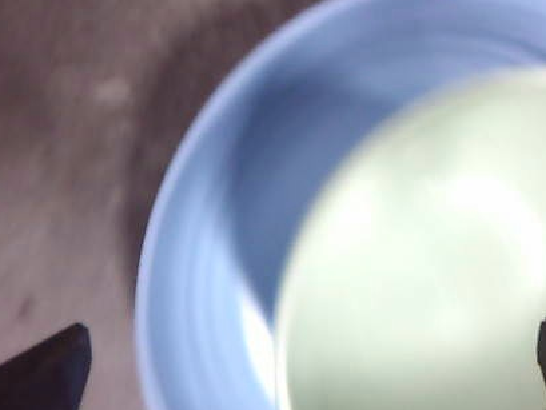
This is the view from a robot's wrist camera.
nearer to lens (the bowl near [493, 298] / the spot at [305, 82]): the spot at [305, 82]
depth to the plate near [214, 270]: 19 cm
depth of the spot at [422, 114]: 15 cm
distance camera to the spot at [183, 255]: 18 cm
